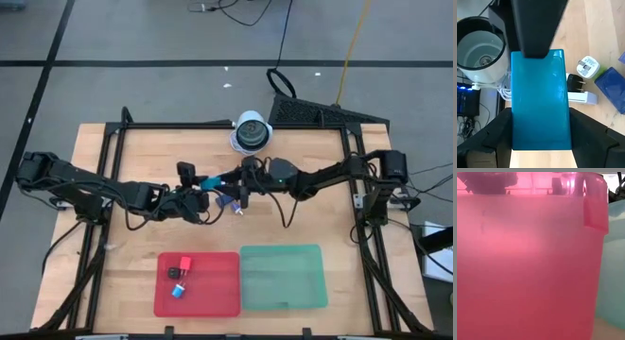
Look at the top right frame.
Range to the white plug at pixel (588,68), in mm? around 242 mm
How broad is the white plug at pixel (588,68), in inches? around 1.2 in
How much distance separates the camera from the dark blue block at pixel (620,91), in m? around 0.220 m
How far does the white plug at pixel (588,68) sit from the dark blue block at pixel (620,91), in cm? around 5.3 cm
